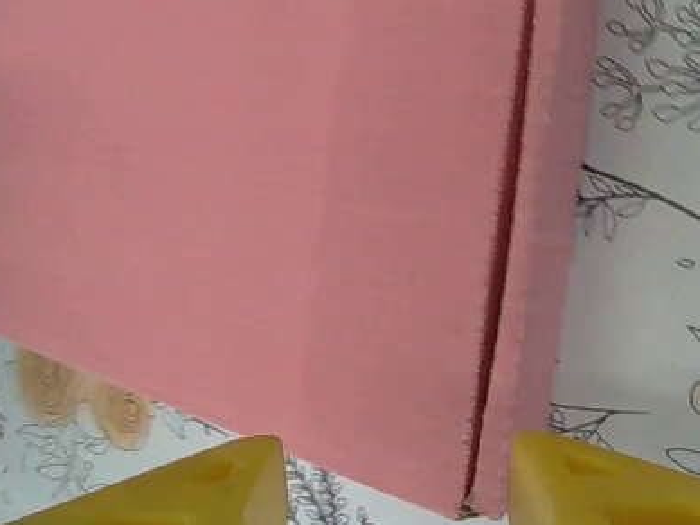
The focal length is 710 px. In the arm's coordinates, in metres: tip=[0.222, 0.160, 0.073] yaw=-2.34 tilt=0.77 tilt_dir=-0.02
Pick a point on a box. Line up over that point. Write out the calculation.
Box: pixel (240, 110)
Going straight down, the gripper lands at: (507, 416)
Gap right in the picture: about -0.062 m
Gap up in the picture: about 0.063 m
Picture right, in the arm's axes = (cos(yaw), sin(yaw)) = (cos(-2.34), sin(-2.34)) = (-0.696, -0.718)
Picture up, in the arm's axes = (-sin(yaw), cos(yaw)) = (0.718, -0.696)
Move = gap right * picture right + gap up * picture up = -0.062 * (-0.696, -0.718) + 0.063 * (0.718, -0.696) = (0.088, 0.001) m
Target = tip + move = (0.222, 0.160) + (0.088, 0.001) = (0.310, 0.161) m
Distance to move = sqrt(0.088^2 + 0.001^2) = 0.088 m
Lined up to begin with (within 0.02 m)? 0.088 >= 0.02, so no
